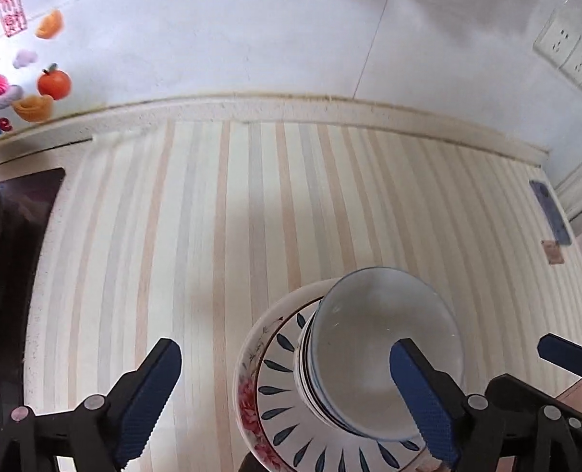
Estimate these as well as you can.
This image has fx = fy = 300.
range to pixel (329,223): 35.0 centimetres
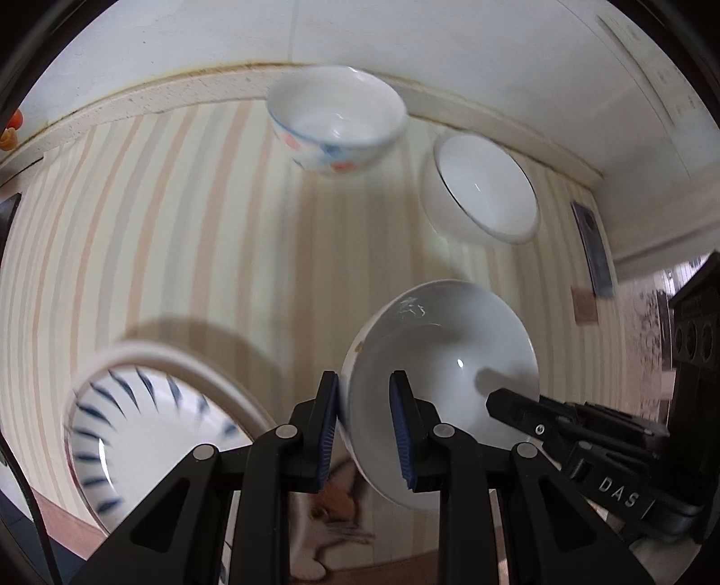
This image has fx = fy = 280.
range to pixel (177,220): 19.1 centimetres
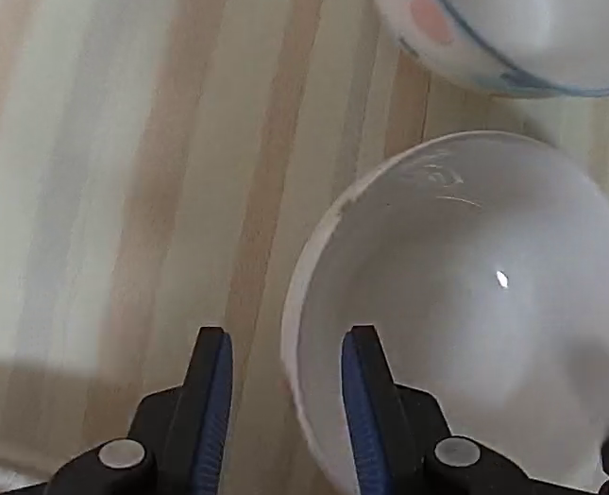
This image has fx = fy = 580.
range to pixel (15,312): 17.4 centimetres
